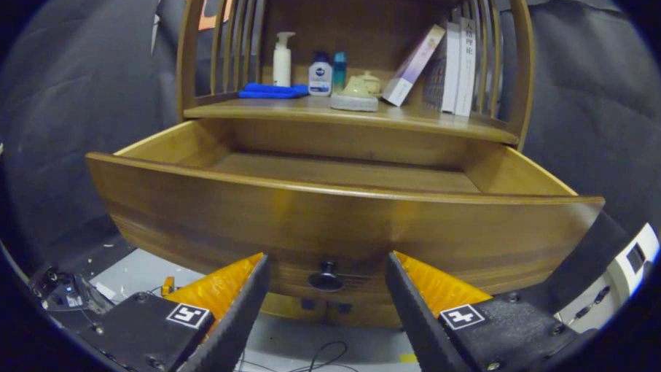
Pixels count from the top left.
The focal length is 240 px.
Looking through the camera, the point at (412,122) is about 28.3 cm away.
The estimated distance from the blue cloth @ (272,90) to the small white bottle @ (320,75) is 14.7 cm.
Between the point at (245,211) and the small white bottle @ (320,75), the greater distance from the camera belongs to the small white bottle @ (320,75).
Between the point at (448,287) and the white pump bottle @ (282,59), the more distant from the lens is the white pump bottle @ (282,59).
From where the picture was taken, the blue cloth @ (272,90) is about 47.0 cm away.
